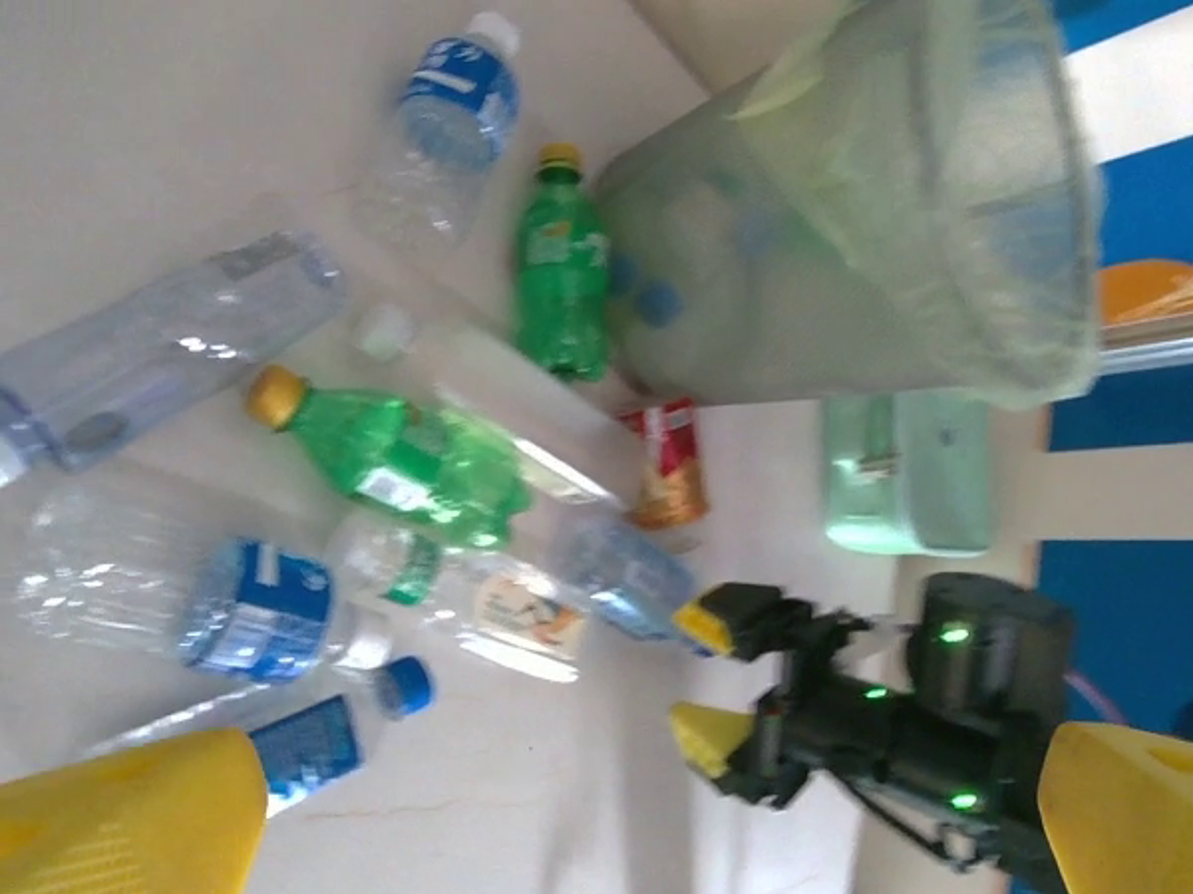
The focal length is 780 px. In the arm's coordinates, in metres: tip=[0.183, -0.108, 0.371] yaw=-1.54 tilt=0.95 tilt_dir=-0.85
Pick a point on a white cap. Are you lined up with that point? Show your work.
White cap: at (386, 328)
Going straight down, the gripper lands at: (50, 619)
Offset right in the image ≈ 0.135 m
Offset up in the image ≈ 0.149 m
Image right, in the arm's axes = (cos(yaw), sin(yaw)) = (cos(-1.54), sin(-1.54)) = (0.031, -1.000)
Image up, in the arm's axes = (-sin(yaw), cos(yaw)) = (1.000, 0.031)
Move = offset right * image right + offset up * image up = 0.135 * (0.031, -1.000) + 0.149 * (1.000, 0.031) = (0.153, -0.130) m
Target = tip + move = (0.183, -0.108) + (0.153, -0.130) = (0.336, -0.238) m
Length of the move = sqrt(0.153^2 + (-0.130)^2) = 0.201 m
Lined up (within 0.02 m)? 0.201 >= 0.02, so no
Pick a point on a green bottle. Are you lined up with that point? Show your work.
Green bottle: at (440, 467)
Going straight down, the gripper lands at: (50, 619)
Offset right in the image ≈ 0.157 m
Offset up in the image ≈ 0.073 m
Image right, in the arm's axes = (cos(yaw), sin(yaw)) = (cos(-1.54), sin(-1.54)) = (0.031, -1.000)
Image up, in the arm's axes = (-sin(yaw), cos(yaw)) = (1.000, 0.031)
Move = offset right * image right + offset up * image up = 0.157 * (0.031, -1.000) + 0.073 * (1.000, 0.031) = (0.078, -0.155) m
Target = tip + move = (0.183, -0.108) + (0.078, -0.155) = (0.261, -0.263) m
Length of the move = sqrt(0.078^2 + (-0.155)^2) = 0.174 m
Lined up (within 0.02 m)? 0.174 >= 0.02, so no
